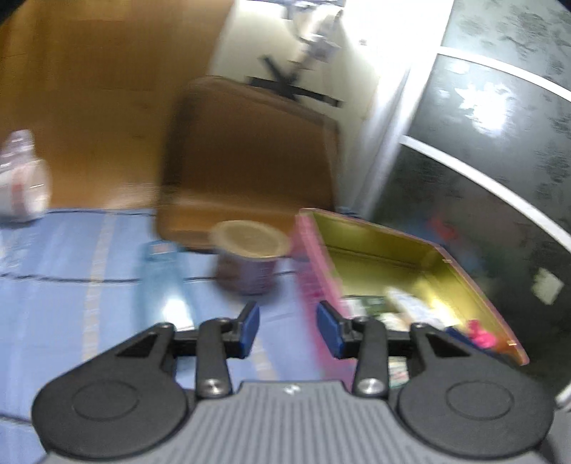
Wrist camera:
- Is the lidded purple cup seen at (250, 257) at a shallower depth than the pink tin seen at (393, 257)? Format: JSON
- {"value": true}
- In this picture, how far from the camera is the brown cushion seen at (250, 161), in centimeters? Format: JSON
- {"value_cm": 45.1}
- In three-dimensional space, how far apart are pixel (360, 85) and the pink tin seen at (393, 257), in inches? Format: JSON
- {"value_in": 15.8}
